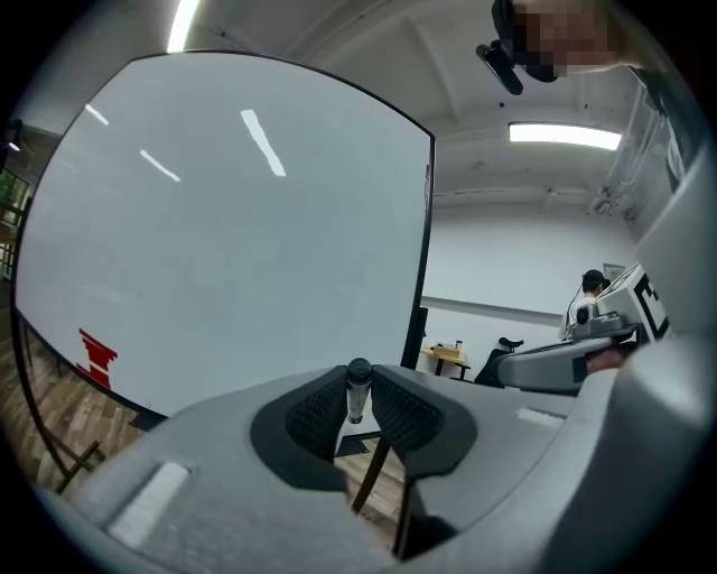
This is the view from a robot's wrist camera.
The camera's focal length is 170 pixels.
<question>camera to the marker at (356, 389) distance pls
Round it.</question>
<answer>10 cm.</answer>
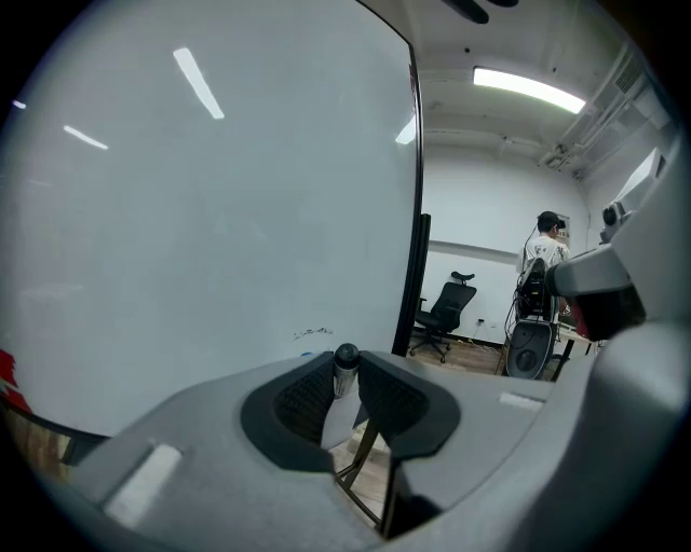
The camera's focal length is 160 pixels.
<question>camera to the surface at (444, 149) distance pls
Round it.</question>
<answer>206 cm.</answer>
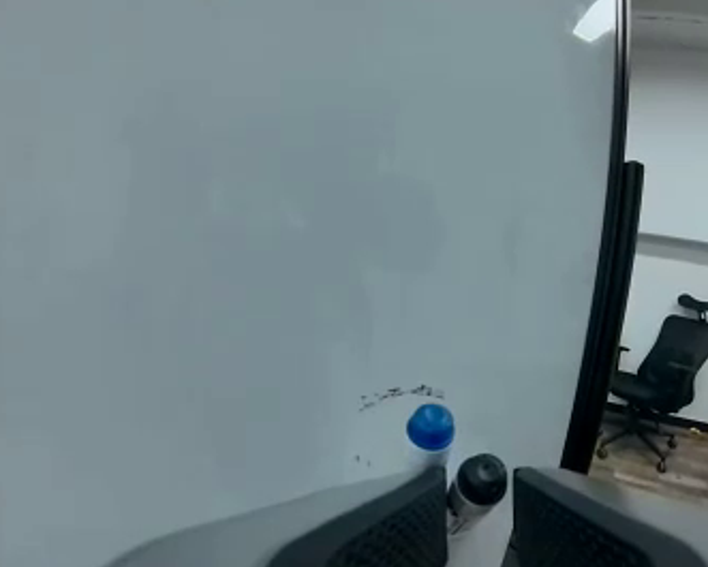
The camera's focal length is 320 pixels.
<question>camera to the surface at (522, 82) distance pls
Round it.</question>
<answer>17 cm.</answer>
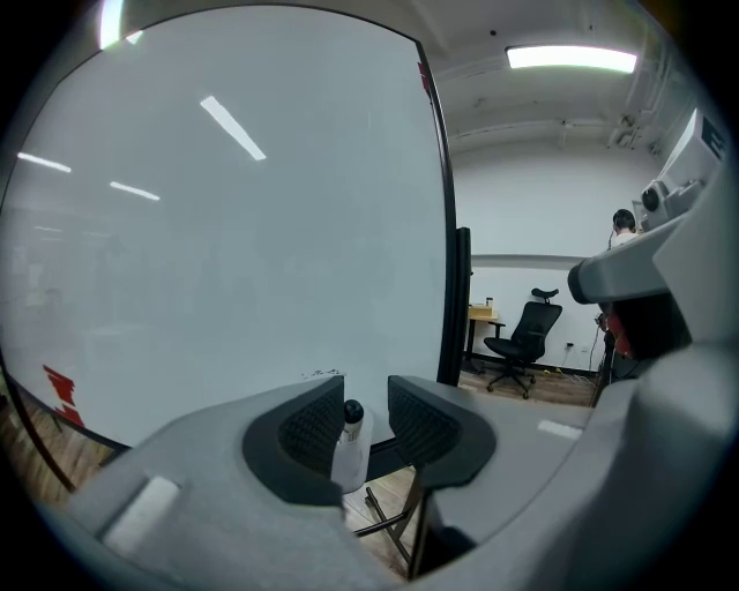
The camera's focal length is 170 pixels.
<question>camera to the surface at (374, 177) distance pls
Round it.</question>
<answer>18 cm.</answer>
